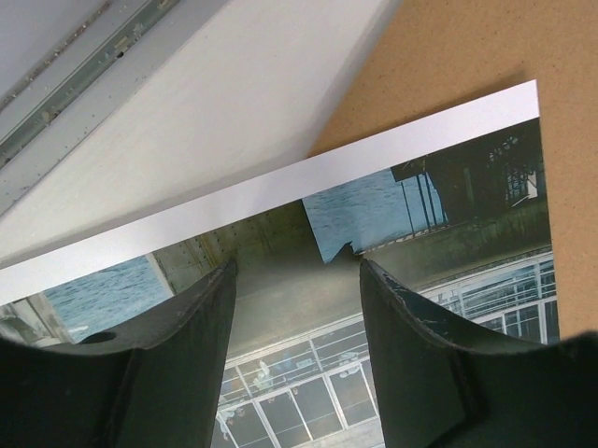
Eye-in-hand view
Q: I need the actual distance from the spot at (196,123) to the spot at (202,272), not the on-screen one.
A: 6.2 centimeters.
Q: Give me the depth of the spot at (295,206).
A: 15.2 centimeters.
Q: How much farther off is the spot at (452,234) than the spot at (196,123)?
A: 2.6 centimeters.
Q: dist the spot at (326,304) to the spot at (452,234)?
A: 6.4 centimeters.
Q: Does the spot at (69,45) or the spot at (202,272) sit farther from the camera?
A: The spot at (202,272).
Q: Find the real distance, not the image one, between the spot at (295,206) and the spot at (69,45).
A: 9.7 centimeters.
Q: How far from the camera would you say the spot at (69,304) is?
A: 15.6 centimeters.
